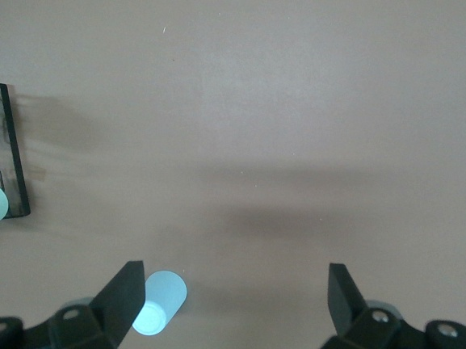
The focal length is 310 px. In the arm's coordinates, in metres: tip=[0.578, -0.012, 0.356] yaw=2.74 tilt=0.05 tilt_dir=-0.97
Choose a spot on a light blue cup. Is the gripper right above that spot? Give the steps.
Light blue cup: at (160, 313)
Where the gripper would land: (260, 172)
Gap right in the image ≈ -0.152 m
Gap up in the image ≈ -0.204 m
Image right, in the arm's axes = (cos(yaw), sin(yaw)) = (cos(2.74), sin(2.74)) = (-0.920, 0.391)
Image up, in the arm's axes = (-sin(yaw), cos(yaw)) = (-0.391, -0.920)
Move = gap right × image right + gap up × image up = -0.152 × (-0.920, 0.391) + (-0.204) × (-0.391, -0.920) = (0.220, 0.128) m
New position = tip + move = (0.578, -0.012) + (0.220, 0.128) = (0.798, 0.116) m
Distance to move = √(0.220² + 0.128²) = 0.255 m
Lined up (within 0.02 m)? 0.255 ≥ 0.02, so no
